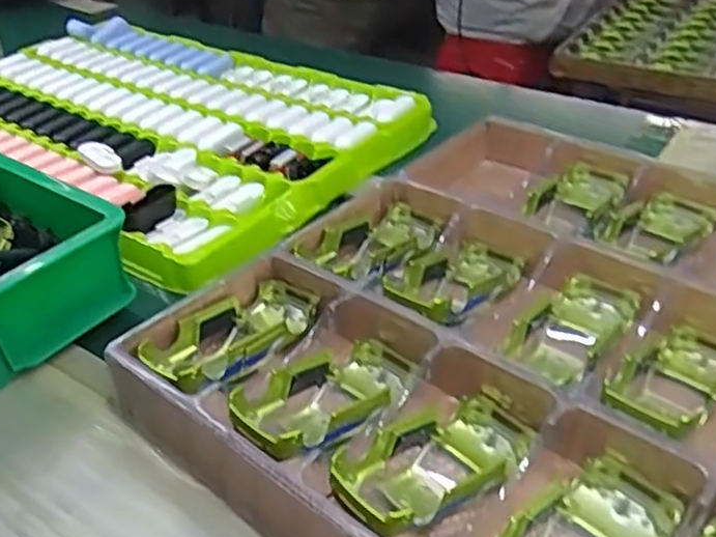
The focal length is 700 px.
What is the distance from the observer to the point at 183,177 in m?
0.69

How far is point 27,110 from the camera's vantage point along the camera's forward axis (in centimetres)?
83.6

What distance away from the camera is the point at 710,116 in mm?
1569

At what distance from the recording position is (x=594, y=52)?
5.449 ft

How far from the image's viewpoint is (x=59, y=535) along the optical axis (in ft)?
1.24

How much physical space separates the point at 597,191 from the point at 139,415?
1.472 feet

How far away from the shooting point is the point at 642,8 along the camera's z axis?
75.36 inches

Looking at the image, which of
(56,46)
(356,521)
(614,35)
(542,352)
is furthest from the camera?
(614,35)

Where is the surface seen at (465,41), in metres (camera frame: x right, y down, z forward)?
(0.289, -0.619, 2.038)

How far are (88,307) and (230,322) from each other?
0.352 ft

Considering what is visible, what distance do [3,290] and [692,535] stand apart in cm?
41.6

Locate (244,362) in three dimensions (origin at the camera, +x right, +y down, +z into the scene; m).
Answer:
(-0.076, 0.062, 0.453)

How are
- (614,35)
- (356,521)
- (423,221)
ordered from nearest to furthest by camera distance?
(356,521)
(423,221)
(614,35)

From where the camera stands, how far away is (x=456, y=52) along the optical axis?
2.08 meters

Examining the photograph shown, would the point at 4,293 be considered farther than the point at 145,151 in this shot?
No

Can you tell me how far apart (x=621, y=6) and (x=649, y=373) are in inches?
66.36

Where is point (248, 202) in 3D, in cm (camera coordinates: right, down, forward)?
(-10.6, -6.1, 66.6)

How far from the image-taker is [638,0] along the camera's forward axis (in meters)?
1.98

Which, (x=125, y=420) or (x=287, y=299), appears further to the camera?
(x=287, y=299)

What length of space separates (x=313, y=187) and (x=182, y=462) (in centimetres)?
33.2

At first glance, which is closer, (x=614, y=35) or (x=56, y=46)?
(x=56, y=46)

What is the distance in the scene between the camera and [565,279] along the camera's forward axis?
0.53m

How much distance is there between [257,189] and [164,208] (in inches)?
3.87
